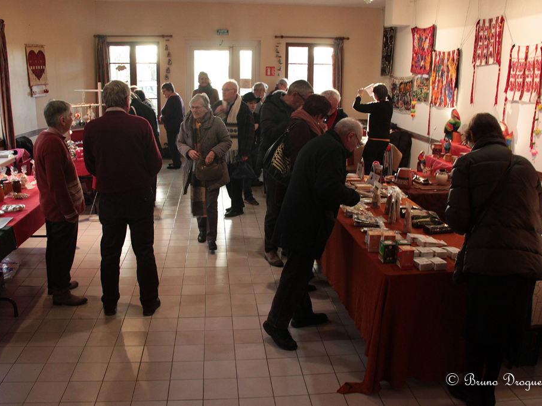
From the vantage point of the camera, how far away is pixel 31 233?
352cm

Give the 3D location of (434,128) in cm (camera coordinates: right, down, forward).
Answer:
(265, -120, 746)

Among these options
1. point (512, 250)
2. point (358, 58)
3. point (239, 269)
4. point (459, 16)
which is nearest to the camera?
point (512, 250)

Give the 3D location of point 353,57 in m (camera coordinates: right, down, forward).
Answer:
(1.82, -3.21, 10.11)

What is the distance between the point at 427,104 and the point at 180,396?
6.65 meters

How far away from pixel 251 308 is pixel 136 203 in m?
1.20

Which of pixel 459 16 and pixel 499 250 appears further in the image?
pixel 459 16

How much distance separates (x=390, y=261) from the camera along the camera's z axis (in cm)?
260

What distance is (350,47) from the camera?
1007 centimetres

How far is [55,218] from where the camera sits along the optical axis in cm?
327

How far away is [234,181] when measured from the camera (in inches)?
230

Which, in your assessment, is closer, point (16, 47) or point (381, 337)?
point (381, 337)

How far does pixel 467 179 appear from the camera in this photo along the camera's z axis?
89.7 inches

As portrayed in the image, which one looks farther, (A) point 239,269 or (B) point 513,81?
(B) point 513,81

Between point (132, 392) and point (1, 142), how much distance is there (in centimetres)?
553

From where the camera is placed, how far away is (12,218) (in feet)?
11.0

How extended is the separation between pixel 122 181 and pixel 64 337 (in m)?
1.14

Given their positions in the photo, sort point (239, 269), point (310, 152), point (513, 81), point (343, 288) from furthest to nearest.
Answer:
point (513, 81) > point (239, 269) > point (343, 288) > point (310, 152)

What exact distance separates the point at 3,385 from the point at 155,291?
3.78ft

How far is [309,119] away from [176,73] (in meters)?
7.37

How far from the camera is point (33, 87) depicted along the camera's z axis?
7.52 m

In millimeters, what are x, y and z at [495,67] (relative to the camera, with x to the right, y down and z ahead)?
(2816, -1701, 5805)

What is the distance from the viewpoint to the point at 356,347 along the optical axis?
3.04m
